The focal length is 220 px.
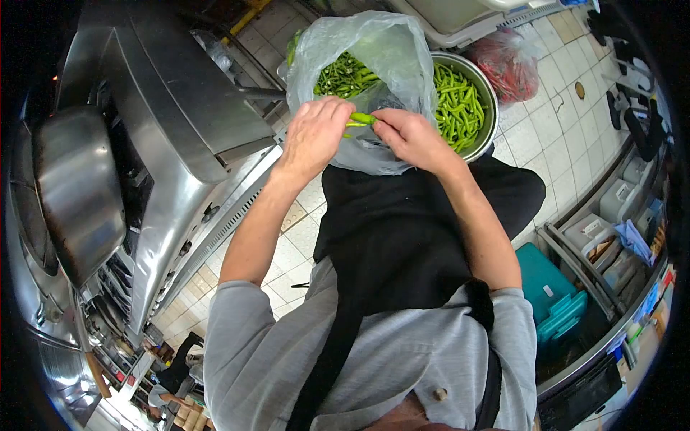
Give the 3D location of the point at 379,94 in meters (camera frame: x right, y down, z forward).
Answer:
(0.067, -0.249, 0.406)

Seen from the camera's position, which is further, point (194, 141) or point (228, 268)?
point (228, 268)

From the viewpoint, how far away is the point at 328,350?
17.6cm

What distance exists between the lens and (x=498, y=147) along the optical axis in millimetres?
858

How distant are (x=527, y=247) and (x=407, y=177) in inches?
50.22

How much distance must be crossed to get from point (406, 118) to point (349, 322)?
0.898 feet

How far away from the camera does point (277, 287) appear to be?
1.500m

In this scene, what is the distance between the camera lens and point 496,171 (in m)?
0.546

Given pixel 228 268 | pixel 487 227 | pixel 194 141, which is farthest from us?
pixel 228 268

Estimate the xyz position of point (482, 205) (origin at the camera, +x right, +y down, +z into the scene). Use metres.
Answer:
(0.199, -0.013, 0.281)

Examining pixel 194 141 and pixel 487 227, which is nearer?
pixel 194 141

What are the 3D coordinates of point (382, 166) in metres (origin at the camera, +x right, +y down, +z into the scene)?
(0.060, -0.081, 0.366)

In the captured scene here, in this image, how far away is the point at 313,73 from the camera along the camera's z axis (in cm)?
33.1

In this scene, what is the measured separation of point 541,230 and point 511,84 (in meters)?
0.949

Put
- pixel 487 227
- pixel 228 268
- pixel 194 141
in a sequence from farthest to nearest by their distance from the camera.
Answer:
pixel 228 268 → pixel 487 227 → pixel 194 141

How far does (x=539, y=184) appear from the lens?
1.378 ft

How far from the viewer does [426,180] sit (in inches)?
15.45

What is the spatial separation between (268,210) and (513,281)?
0.392 meters

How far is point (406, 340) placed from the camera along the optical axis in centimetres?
18.4

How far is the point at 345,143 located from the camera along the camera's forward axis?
398 millimetres

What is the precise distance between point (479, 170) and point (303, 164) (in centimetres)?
60.0

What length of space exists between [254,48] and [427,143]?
3.600 ft
